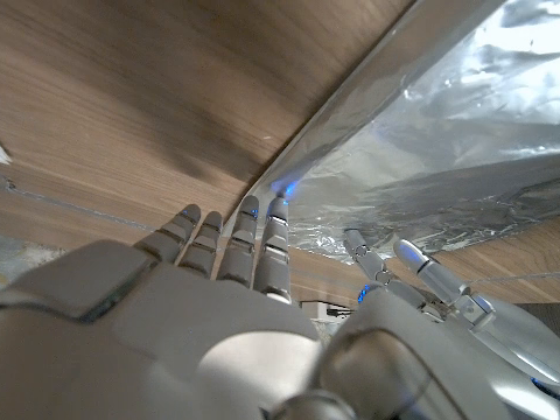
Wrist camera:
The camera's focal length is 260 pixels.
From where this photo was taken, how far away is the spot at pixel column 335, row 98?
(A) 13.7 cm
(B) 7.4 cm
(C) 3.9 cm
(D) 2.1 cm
(A)

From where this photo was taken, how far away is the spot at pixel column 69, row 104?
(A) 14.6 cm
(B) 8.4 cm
(A)

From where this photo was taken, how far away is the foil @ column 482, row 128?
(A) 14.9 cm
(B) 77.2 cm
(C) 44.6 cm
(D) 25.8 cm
(A)

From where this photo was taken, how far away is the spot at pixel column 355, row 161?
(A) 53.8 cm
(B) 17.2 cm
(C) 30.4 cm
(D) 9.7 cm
(B)

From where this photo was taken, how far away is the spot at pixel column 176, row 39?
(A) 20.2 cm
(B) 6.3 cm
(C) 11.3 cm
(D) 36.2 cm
(C)

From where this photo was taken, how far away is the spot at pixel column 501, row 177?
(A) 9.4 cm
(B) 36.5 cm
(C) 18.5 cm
(C)

